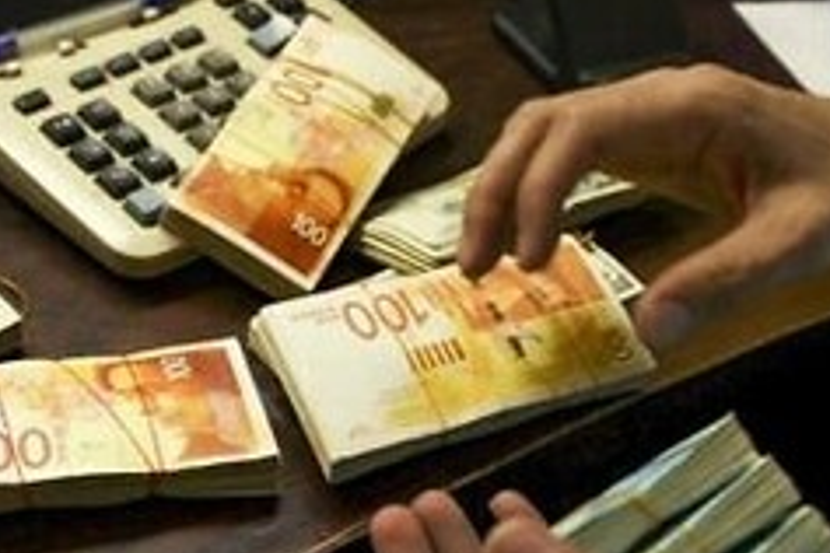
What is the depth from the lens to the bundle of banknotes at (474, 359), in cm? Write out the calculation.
Edge pixels: (286, 400), (637, 286)
True span across the view ≈ 17.1 cm
Span in the image = sqrt((637 - 286)^2 + (400 - 286)^2) = 369 px
Focal length ≈ 1710 px
Distance = focal length * true span / span in the image = 1710 * 17.1 / 369 = 79.2 cm
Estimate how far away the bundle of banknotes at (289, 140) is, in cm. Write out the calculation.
Edge pixels: (386, 43), (225, 267)
True span across the view ≈ 14.1 cm
Span in the image = sqrt((386 - 225)^2 + (267 - 43)^2) = 276 px
Distance = focal length * true span / span in the image = 1710 * 14.1 / 276 = 87.4 cm
